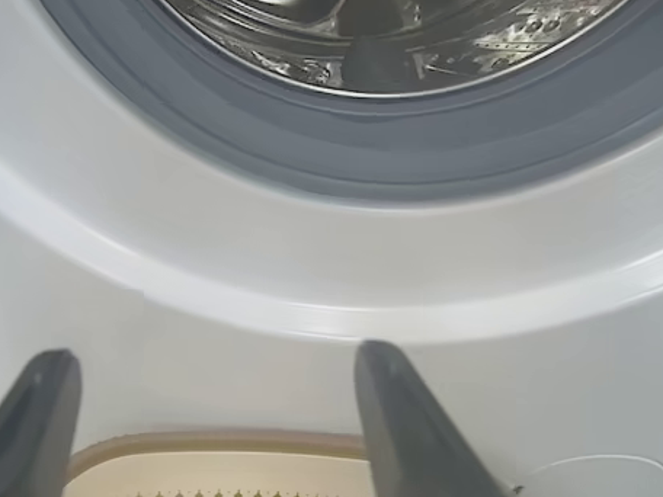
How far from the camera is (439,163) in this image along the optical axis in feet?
1.046

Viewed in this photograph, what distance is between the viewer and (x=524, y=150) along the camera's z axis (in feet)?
1.039

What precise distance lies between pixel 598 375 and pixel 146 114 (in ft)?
0.894

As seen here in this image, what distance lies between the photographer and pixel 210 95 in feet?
0.964

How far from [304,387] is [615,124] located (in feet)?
0.662

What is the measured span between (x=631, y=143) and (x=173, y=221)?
0.205 metres

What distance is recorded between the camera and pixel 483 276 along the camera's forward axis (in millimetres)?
368

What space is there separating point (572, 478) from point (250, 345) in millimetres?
238

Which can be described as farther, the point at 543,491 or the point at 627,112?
the point at 543,491

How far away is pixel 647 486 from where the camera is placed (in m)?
0.482

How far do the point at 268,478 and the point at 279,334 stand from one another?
0.112 m

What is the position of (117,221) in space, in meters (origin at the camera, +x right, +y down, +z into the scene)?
(-0.101, -0.013, 0.327)

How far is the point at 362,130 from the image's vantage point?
0.325 m

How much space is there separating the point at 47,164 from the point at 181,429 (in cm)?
18.6

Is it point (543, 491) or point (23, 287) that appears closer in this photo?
point (23, 287)

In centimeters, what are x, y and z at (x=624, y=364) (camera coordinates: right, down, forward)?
(15.1, 6.0, 39.3)

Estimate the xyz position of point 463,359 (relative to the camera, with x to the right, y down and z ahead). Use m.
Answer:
(0.067, 0.058, 0.382)

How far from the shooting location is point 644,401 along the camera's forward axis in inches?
16.46

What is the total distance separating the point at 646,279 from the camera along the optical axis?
0.356 meters

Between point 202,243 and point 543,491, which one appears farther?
point 543,491

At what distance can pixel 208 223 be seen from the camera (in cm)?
33.5
